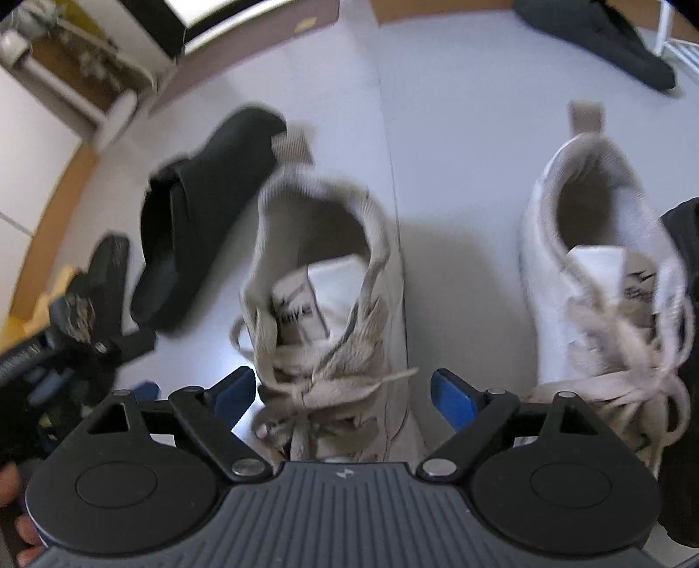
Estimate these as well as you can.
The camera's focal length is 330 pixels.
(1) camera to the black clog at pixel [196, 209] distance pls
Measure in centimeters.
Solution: 26.5 centimeters.
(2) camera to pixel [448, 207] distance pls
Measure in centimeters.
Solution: 26.1 centimeters.
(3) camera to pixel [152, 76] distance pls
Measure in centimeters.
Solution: 73.9 centimeters.
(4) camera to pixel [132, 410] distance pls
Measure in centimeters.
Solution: 6.8 centimeters.
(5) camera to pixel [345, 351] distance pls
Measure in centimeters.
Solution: 13.2 centimeters.
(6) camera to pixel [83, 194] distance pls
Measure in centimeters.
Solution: 60.6 centimeters.
